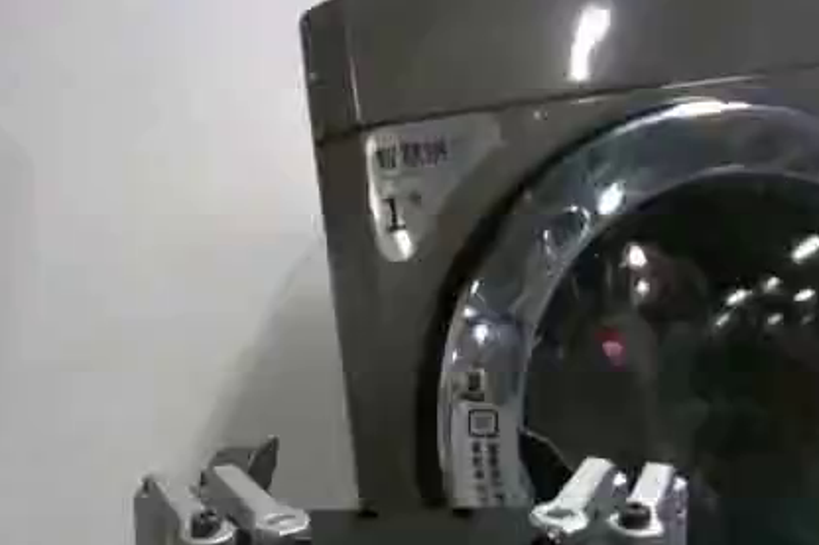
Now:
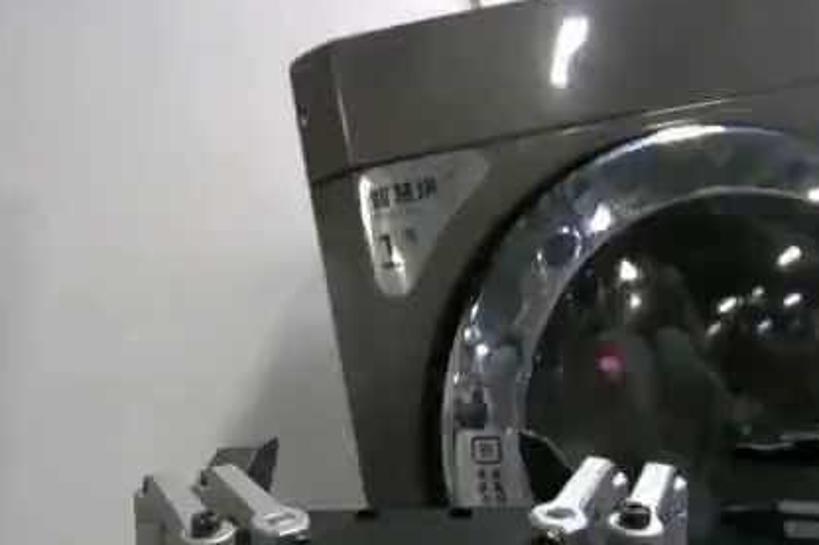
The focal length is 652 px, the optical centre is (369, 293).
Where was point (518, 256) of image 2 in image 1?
[524, 231]
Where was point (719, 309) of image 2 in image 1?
[729, 300]
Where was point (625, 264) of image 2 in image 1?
[634, 245]
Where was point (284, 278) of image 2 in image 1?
[284, 249]
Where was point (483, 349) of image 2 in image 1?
[482, 328]
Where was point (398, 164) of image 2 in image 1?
[407, 125]
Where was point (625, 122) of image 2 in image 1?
[644, 94]
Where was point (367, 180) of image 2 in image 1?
[374, 139]
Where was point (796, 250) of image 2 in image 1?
[815, 240]
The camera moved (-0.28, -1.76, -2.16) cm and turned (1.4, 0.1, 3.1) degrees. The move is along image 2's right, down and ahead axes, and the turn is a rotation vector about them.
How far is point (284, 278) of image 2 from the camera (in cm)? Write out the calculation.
Match in image 1: (284, 249)
Lens distortion: small
Without the rotation = (284, 249) rotated by (-1.4, -0.1, -3.1) degrees = (281, 270)
Disparity in y = 270 - 278 = -8 px, too small to triangulate
Depth ≈ 135.2 cm
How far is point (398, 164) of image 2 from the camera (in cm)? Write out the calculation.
Match in image 1: (407, 125)
Lens distortion: small
Without the rotation = (407, 125) rotated by (-1.4, -0.1, -3.1) degrees = (397, 140)
Disparity in y = 140 - 164 = -24 px
Pixels from centre = 140 - 293 = -153 px
Depth = (focal length × move down - pixels from centre × move ahead) / disparity = (652 × (-1.76) - (-153) × (-2.16)) / (-24) = (-1147.52 - 330.48) / (-24) = -1478 / (-24) = 61.6 cm
